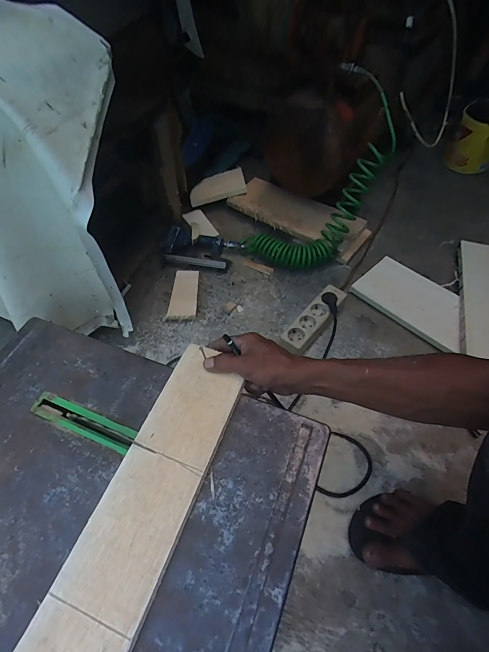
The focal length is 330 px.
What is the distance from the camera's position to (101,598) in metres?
0.322

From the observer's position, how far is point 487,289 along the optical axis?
754 mm

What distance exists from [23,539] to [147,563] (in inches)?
5.95

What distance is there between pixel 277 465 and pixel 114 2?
861mm

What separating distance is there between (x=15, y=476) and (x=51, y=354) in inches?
6.76

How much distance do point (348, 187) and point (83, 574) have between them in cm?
84.5

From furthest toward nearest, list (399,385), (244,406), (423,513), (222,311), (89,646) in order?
(222,311)
(423,513)
(244,406)
(399,385)
(89,646)

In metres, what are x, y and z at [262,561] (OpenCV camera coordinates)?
(0.019, 0.245, 0.346)

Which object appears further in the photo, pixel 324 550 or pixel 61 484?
pixel 324 550

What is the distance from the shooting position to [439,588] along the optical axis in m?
0.501

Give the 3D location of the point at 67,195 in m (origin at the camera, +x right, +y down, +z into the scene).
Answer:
(-0.243, -0.180, 0.459)

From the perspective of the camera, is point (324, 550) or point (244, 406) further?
point (324, 550)

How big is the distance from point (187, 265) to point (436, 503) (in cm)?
74.6

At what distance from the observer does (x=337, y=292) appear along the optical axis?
0.778 m

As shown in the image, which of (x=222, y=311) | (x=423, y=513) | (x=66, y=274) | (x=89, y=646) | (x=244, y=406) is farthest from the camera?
(x=222, y=311)

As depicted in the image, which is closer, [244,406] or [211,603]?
[211,603]

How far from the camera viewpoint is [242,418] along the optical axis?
432 mm

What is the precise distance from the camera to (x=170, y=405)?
0.429m

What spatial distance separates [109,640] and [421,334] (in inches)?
28.42

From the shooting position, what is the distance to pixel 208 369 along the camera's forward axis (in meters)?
0.448

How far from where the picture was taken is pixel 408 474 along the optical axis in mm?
591

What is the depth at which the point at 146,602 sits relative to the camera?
31.8 cm

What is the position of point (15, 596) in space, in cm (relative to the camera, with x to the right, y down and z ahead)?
(-23.4, 27.6, 34.0)
